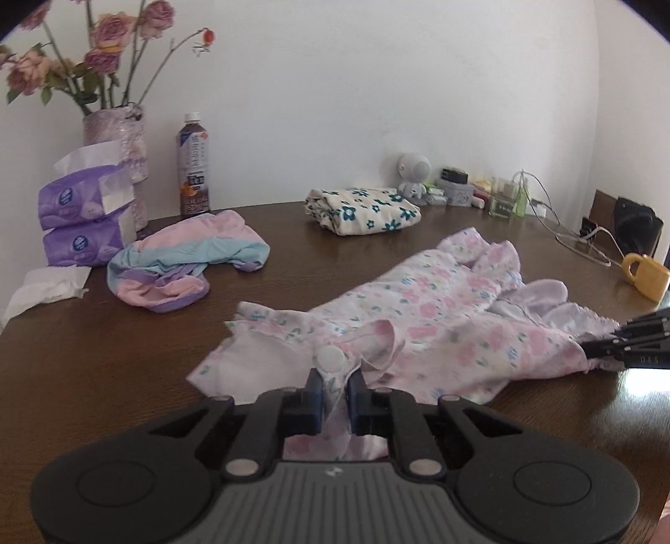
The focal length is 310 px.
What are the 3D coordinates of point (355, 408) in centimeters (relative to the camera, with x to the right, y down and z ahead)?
(0.7, 3.6, 10.2)

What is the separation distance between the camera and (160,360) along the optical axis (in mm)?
230

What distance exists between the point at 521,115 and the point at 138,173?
1.17 meters

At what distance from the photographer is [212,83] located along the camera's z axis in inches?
18.85

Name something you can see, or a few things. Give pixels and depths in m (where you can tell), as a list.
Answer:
- pastel garment (189, 260): 0.356 m
- white button (330, 360)

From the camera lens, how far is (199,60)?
438 mm

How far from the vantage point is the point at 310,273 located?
0.38 metres

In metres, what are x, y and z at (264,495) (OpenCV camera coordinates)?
(-0.014, 0.037, 0.051)

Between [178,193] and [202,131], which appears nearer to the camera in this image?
[202,131]

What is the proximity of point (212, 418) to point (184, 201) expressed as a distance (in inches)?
22.48

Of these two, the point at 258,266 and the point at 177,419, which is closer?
the point at 177,419

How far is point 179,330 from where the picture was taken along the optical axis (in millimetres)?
267

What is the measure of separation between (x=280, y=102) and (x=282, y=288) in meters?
0.47

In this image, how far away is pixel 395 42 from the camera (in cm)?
56.3

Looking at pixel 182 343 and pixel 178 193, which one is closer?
pixel 182 343

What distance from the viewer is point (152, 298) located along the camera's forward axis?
288 millimetres

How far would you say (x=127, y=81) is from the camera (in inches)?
13.05

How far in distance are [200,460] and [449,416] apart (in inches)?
2.71
